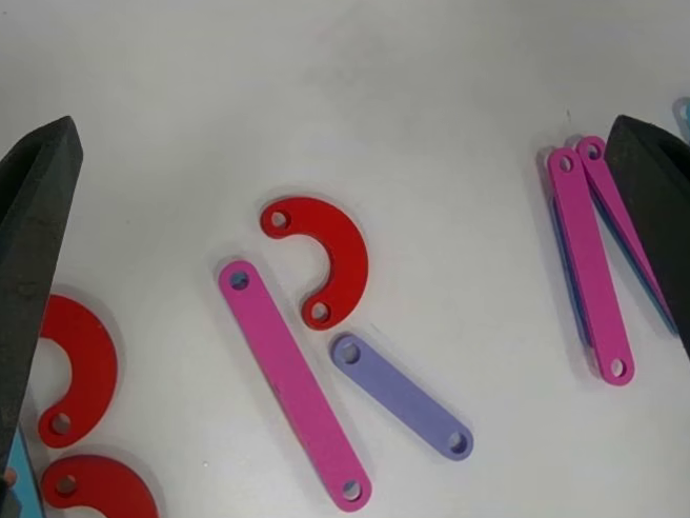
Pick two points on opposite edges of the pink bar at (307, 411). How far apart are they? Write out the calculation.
True size ≈ 13.1 cm
Edge pixels: (229, 265), (359, 508)
Size in the image = sqrt((359 - 229)^2 + (508 - 265)^2) = 276 px
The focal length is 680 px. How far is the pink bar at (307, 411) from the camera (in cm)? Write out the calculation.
Distance = focal length * true size / size in the image = 680 * 13.1 / 276 = 32.3 cm
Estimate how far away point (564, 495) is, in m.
0.350
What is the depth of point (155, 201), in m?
0.341
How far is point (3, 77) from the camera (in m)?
0.341
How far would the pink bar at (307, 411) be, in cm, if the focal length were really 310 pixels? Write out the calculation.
Distance = focal length * true size / size in the image = 310 * 13.1 / 276 = 14.7 cm
